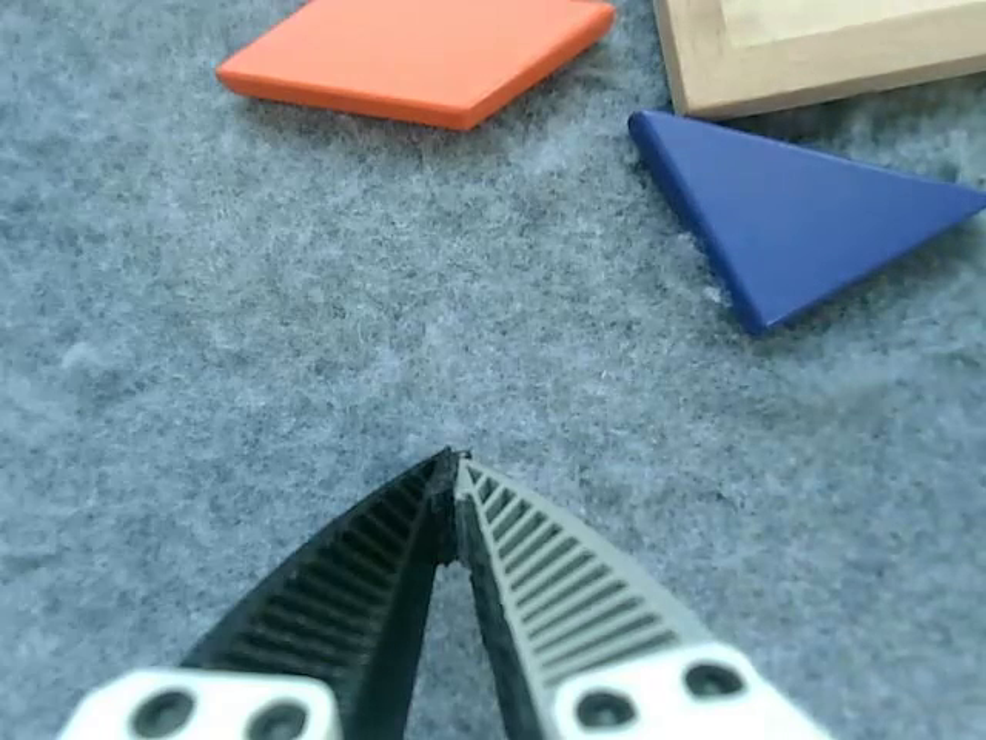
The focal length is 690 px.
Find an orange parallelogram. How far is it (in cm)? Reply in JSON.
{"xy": [416, 56], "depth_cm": 12.6}
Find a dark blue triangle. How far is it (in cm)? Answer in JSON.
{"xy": [800, 218], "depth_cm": 12.0}
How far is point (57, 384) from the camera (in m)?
0.137
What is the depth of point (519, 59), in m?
0.125
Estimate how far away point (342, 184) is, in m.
0.136
